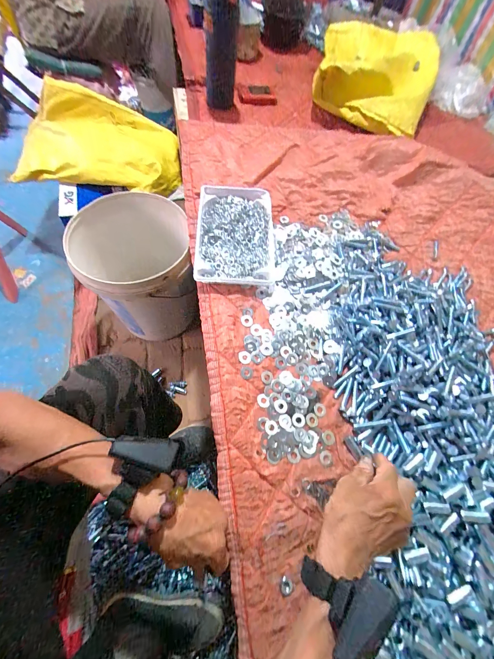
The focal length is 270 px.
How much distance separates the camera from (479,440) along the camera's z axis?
1.315 ft

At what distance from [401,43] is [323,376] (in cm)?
105.6

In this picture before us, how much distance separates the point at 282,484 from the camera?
40.1cm

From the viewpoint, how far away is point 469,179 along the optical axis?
632 millimetres

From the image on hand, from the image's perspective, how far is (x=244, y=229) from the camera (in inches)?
22.14

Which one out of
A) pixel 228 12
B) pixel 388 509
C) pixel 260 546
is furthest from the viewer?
pixel 228 12

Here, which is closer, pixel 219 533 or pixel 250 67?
pixel 219 533

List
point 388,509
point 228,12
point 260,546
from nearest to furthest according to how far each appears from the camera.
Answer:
1. point 388,509
2. point 260,546
3. point 228,12

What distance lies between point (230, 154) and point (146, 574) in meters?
0.989

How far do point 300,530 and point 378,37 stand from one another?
1.301 meters

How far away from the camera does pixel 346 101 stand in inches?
26.56

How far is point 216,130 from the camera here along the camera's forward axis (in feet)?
2.141

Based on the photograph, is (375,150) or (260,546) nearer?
(260,546)

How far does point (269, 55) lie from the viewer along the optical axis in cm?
72.7

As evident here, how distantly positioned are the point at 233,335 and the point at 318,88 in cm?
68.3

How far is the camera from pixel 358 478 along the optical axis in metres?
0.344

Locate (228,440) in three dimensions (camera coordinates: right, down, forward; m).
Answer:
(-0.029, 0.171, 0.419)

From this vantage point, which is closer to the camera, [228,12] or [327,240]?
[327,240]

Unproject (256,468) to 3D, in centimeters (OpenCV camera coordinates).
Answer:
(1.4, 20.5, 40.1)

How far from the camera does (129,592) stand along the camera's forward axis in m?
0.582

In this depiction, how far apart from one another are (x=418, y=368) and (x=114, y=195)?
0.784 m

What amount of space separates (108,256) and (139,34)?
0.702 meters

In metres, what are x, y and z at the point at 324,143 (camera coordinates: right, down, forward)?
(0.195, -0.465, 0.681)
